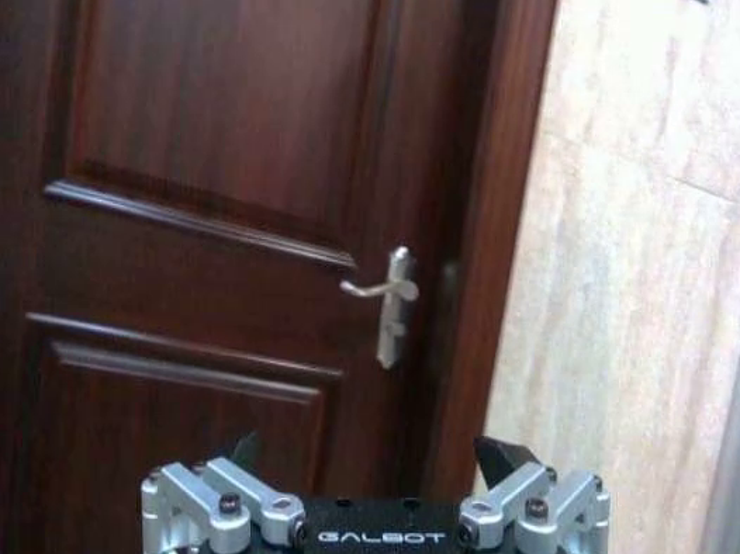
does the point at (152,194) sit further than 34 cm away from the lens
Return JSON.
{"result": true}

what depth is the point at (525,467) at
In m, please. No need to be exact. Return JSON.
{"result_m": 0.16}

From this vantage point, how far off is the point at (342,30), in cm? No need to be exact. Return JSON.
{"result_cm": 69}

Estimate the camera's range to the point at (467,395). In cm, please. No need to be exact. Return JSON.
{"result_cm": 67}

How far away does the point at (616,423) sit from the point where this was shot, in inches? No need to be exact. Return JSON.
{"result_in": 31}

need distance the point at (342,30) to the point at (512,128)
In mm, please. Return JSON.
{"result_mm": 272}

